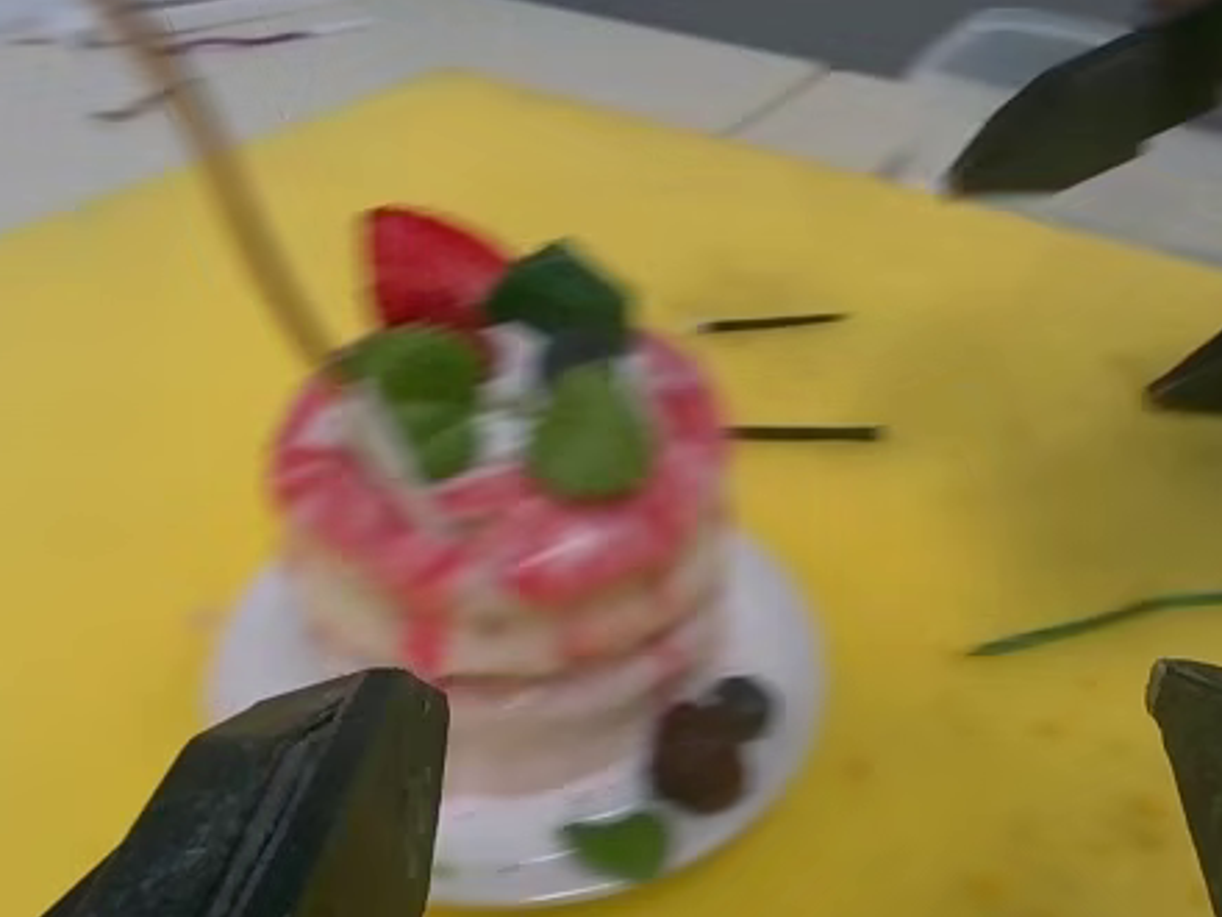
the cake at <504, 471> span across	7.3 cm
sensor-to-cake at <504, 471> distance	16.0 cm
